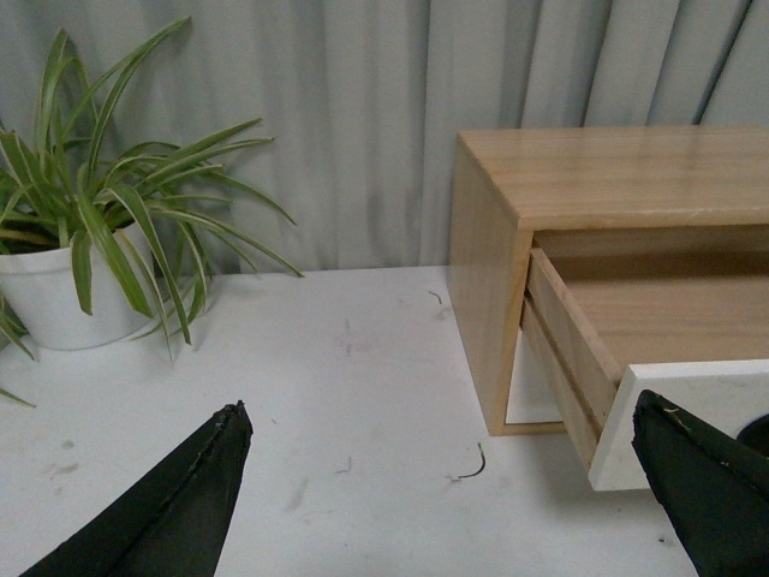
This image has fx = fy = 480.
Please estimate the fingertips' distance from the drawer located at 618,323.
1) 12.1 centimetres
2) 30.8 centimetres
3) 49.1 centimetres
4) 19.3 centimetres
2
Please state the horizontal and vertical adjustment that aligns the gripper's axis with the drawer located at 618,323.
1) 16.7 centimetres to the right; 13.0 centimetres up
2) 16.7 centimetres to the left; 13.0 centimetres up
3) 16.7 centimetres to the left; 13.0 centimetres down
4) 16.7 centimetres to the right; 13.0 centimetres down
4
